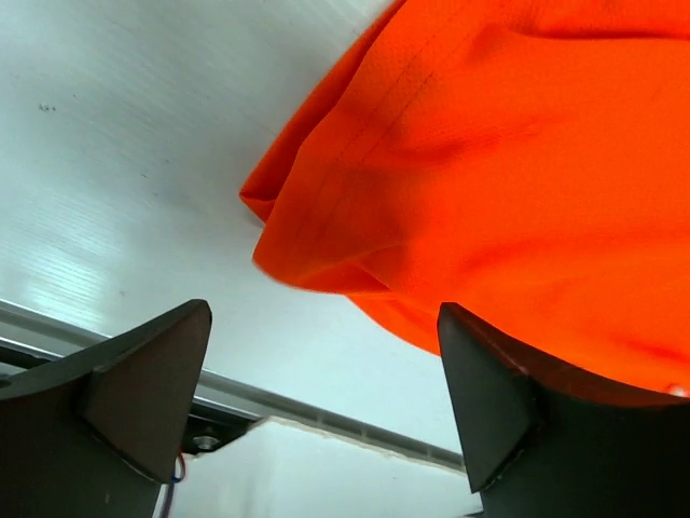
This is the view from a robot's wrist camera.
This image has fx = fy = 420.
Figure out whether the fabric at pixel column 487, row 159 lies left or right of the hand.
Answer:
right
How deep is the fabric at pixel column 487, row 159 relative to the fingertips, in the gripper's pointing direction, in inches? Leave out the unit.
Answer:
2.0
